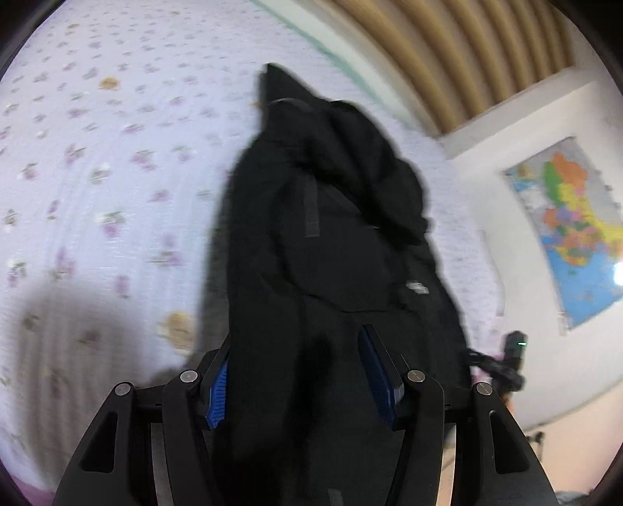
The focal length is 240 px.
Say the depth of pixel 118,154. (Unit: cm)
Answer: 9.7cm
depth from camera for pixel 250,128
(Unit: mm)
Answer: 217mm
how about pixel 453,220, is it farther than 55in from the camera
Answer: no
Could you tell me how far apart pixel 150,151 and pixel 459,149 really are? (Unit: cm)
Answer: 130.7cm
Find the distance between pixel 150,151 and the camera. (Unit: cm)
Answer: 11.4cm
